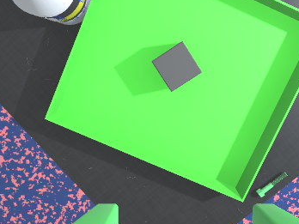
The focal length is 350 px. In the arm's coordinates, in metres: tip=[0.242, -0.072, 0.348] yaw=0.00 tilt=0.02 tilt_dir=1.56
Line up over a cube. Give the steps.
Cube: pixel (176, 66)
Where the gripper would land: (167, 104)
Error right in the picture ≈ 0.009 m
Error up in the picture ≈ 0.045 m
Picture right, in the arm's axes = (cos(yaw), sin(yaw)) = (cos(0.00), sin(0.00)) = (1.000, 0.000)
Picture up, in the arm's axes = (-sin(yaw), cos(yaw)) = (0.000, 1.000)
Move = error right · picture right + error up · picture up = 0.009 · (1.000, 0.000) + 0.045 · (0.000, 1.000) = (0.009, 0.045) m
New position = tip + move = (0.242, -0.072) + (0.009, 0.045) = (0.251, -0.027) m
Length of the move = √(0.009² + 0.045²) = 0.046 m
Lined up before moving (within 0.02 m)? 0.046 ≥ 0.02, so no
